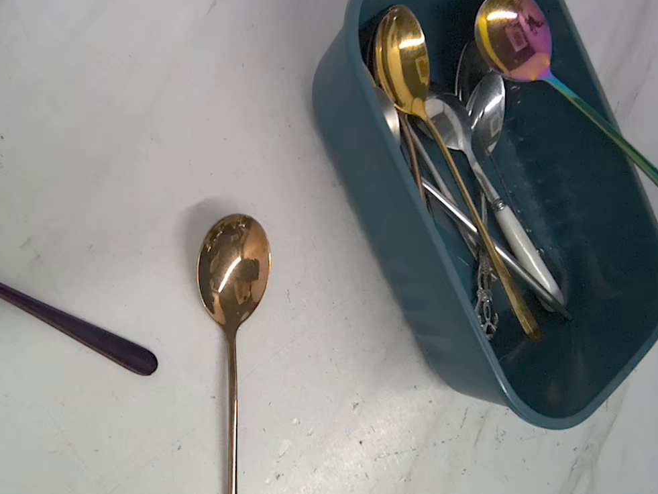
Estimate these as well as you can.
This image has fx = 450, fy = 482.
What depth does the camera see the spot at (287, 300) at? 9.8 inches
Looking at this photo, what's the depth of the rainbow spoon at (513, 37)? 11.2 inches
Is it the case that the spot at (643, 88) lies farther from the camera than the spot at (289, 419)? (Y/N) Y
